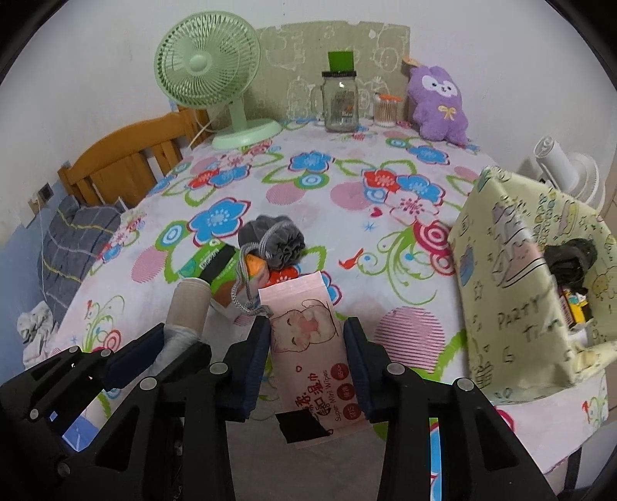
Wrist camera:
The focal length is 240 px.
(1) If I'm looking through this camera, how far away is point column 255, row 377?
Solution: 0.082 metres
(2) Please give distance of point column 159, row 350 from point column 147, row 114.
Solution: 0.807 metres
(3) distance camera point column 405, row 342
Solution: 0.162 metres
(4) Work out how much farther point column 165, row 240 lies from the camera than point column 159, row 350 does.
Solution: 0.158 metres
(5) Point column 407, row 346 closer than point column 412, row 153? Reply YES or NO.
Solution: YES
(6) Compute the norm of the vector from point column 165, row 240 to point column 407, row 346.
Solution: 0.301 metres
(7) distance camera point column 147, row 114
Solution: 0.529 metres
